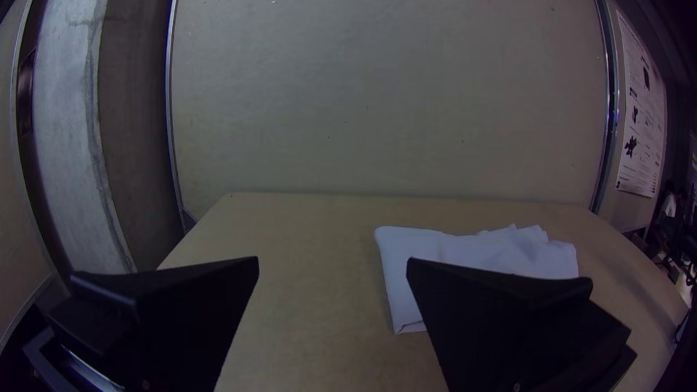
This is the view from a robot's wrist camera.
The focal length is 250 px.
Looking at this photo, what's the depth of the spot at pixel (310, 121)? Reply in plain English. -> Measured from the camera, the spot at pixel (310, 121) is 54.6 cm away.
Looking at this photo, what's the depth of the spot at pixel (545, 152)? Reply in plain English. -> Measured from the camera, the spot at pixel (545, 152) is 54.9 cm away.
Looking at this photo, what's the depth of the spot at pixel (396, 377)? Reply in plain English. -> Measured from the camera, the spot at pixel (396, 377) is 17.8 cm away.
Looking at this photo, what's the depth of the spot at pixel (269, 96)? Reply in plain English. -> Measured from the camera, the spot at pixel (269, 96) is 52.2 cm away.
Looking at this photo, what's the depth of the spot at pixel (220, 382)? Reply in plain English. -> Measured from the camera, the spot at pixel (220, 382) is 15.9 cm away.
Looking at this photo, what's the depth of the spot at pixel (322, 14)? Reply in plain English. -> Measured from the camera, the spot at pixel (322, 14) is 44.8 cm away.
